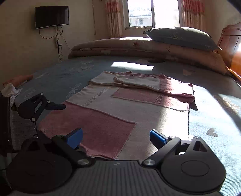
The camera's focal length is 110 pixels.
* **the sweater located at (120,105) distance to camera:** 15.0 inches
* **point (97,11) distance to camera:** 84.0 inches
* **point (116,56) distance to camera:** 44.1 inches
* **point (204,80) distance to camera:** 20.9 inches
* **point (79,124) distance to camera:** 12.6 inches
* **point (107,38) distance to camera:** 102.9 inches
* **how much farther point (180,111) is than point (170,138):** 8.8 inches
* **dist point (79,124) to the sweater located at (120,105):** 5.9 inches
